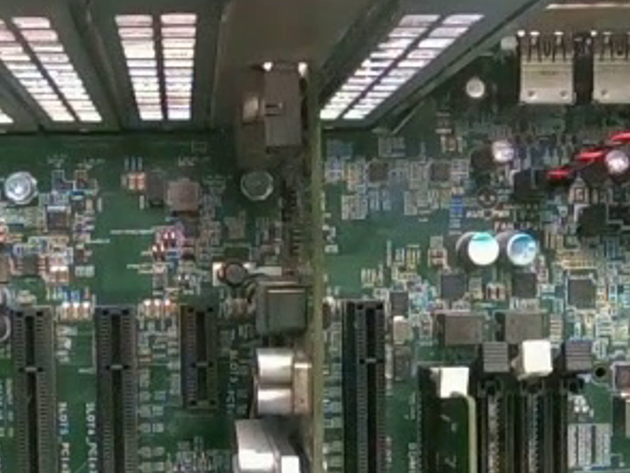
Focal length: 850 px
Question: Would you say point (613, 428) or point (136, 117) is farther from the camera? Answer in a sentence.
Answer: Point (613, 428) is deeper.

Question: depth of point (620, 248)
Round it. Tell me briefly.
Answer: Close to 23 cm.

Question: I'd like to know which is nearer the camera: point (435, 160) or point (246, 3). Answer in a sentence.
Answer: That would be point (246, 3).

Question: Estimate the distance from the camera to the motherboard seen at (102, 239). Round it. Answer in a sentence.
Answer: It's 21 cm away.

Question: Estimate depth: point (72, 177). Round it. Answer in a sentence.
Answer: The camera is 21 cm from point (72, 177).

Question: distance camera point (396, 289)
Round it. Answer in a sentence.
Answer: That's 22 cm.

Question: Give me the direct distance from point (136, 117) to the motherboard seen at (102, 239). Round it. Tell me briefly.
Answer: About 3 cm.

